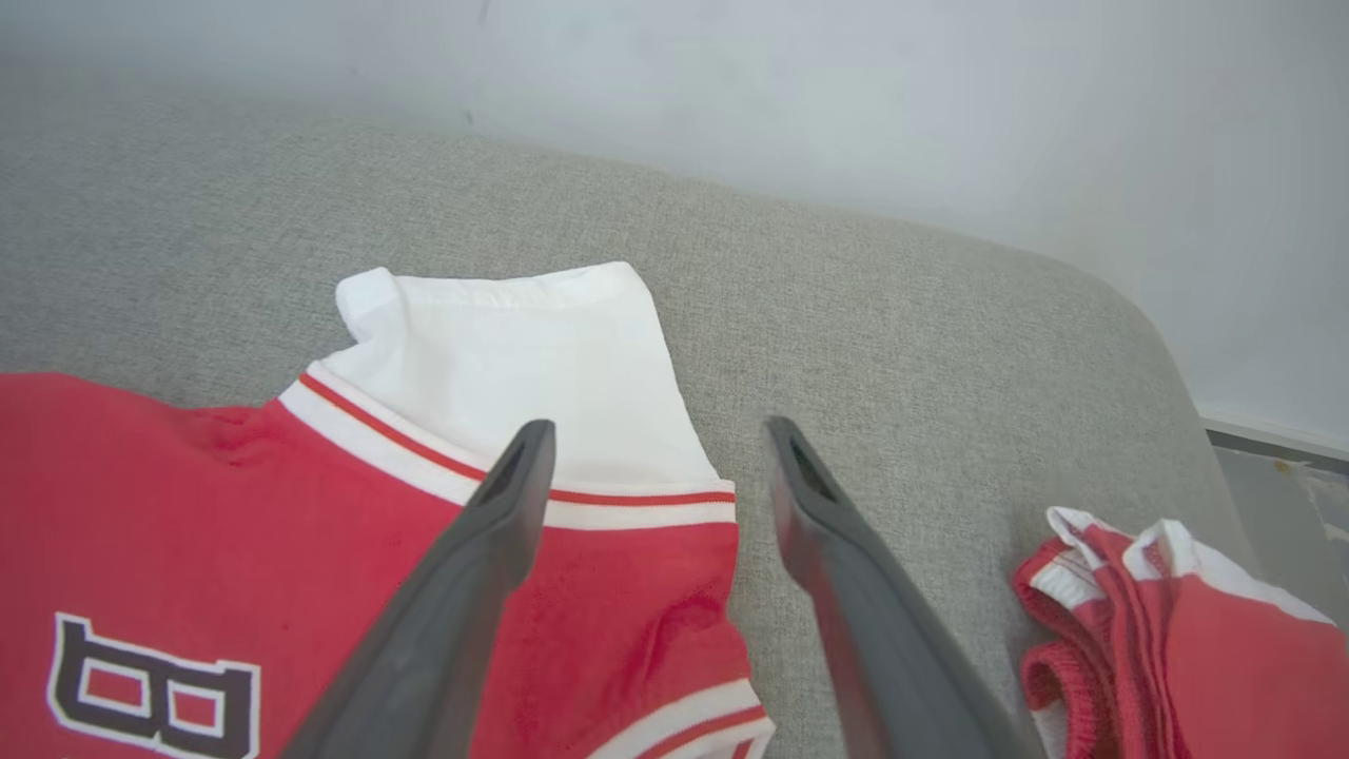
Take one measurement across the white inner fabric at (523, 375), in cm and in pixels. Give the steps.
True size ~ 11.9 cm
Endpoints: (345, 379), (673, 372)
Apparent size = sqrt((673 - 345)**2 + (379 - 372)**2) = 328 px
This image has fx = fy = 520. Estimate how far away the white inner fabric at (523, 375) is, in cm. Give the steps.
Distance = focal length * true size / apparent size = 520 * 11.9 / 328 = 18.9 cm
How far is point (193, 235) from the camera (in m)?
0.217
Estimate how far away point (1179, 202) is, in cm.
40.7
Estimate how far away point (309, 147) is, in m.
0.261
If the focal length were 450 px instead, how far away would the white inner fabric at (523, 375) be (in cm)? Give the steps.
Distance = focal length * true size / apparent size = 450 * 11.9 / 328 = 16.3 cm
